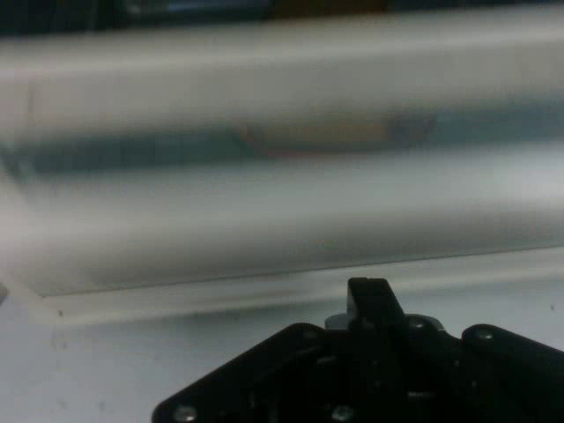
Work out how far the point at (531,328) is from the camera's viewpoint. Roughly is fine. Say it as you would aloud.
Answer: thirty-seven centimetres
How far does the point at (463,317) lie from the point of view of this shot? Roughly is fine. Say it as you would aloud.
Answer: thirty-seven centimetres
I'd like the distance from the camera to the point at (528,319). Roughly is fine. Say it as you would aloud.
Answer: thirty-seven centimetres
